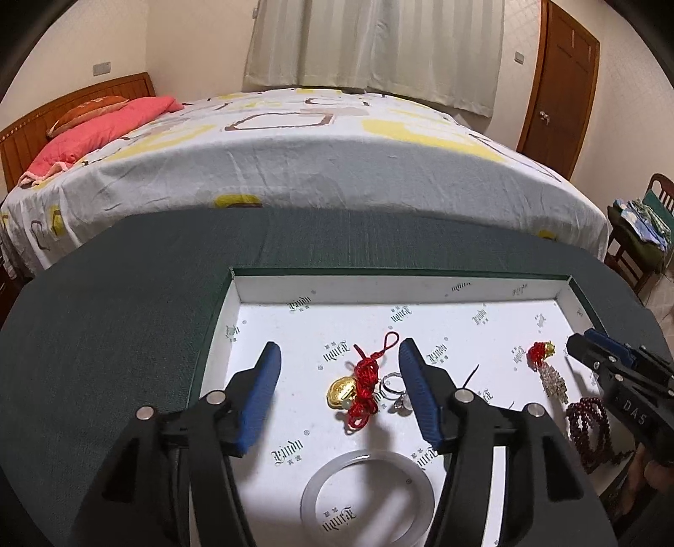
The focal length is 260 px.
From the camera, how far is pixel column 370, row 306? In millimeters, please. approximately 197 millimeters
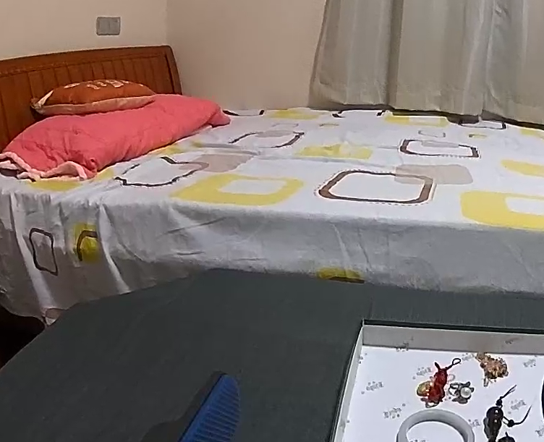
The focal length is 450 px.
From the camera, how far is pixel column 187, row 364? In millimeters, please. approximately 500 millimeters
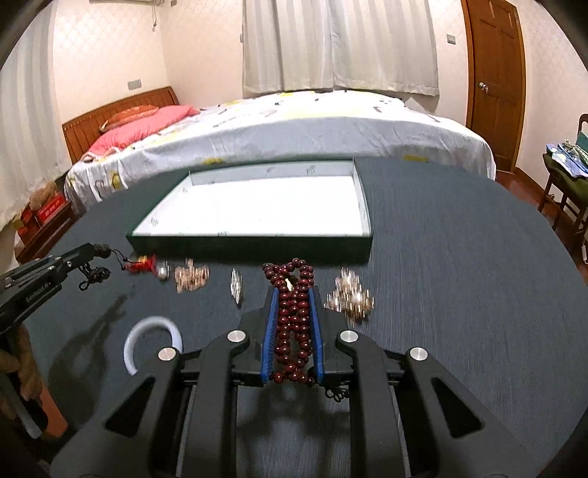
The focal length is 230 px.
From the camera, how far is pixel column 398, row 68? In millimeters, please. approximately 1287 millimeters
